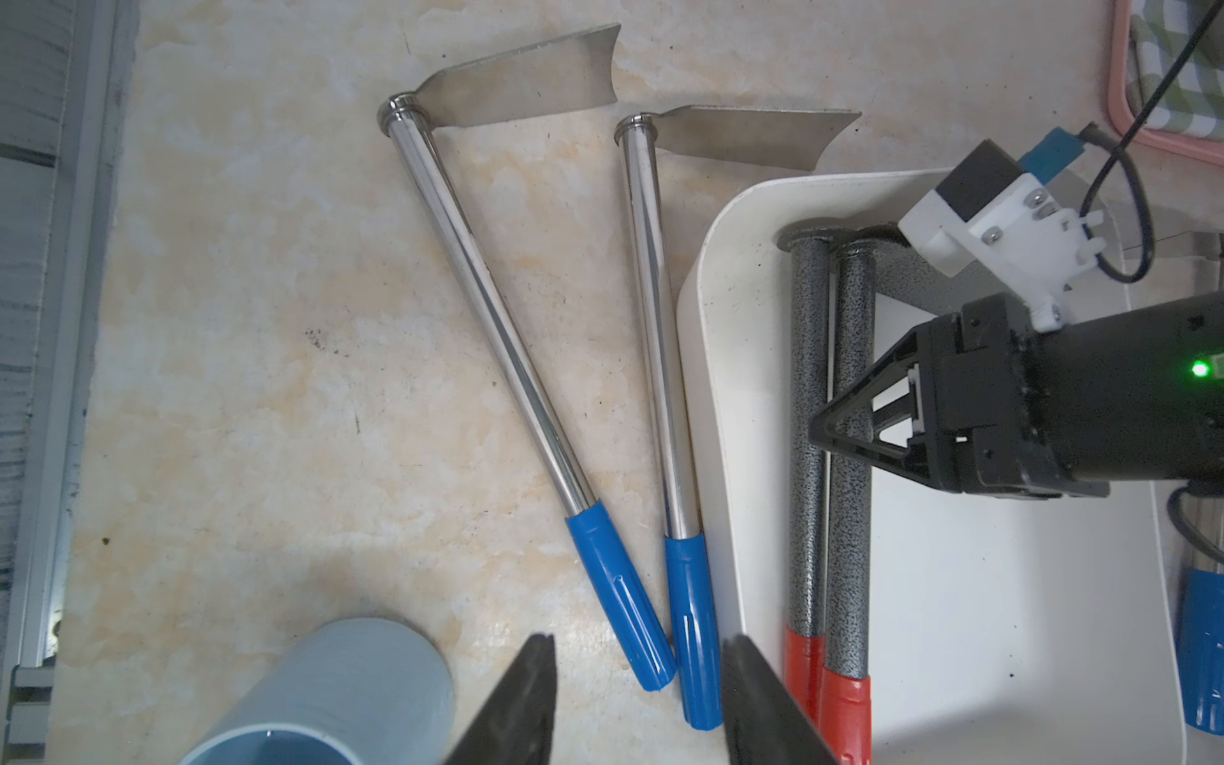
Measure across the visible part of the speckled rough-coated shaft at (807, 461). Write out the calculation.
Actual span ~ 22.0 cm
Edges: (807, 637), (809, 236)
Span in pixels = sqrt((809 - 807)**2 + (637 - 236)**2) = 401 px
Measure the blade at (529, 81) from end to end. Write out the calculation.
Actual span ~ 11.1 cm
Edges: (421, 106), (611, 63)
Span in pixels = sqrt((611 - 421)**2 + (106 - 63)**2) = 195 px
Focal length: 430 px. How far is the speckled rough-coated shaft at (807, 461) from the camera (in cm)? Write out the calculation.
Depth = focal length * actual span / span in pixels = 430 * 22.0 / 401 = 23.6 cm
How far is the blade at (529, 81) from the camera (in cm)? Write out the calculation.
Depth = focal length * actual span / span in pixels = 430 * 11.1 / 195 = 24.5 cm
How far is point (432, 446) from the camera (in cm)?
26.0
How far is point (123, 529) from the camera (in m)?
0.235
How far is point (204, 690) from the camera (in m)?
0.239
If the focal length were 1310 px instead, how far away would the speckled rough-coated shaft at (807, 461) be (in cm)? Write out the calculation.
Depth = focal length * actual span / span in pixels = 1310 * 22.0 / 401 = 71.9 cm
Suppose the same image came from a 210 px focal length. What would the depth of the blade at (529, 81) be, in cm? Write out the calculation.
Depth = focal length * actual span / span in pixels = 210 * 11.1 / 195 = 12.0 cm
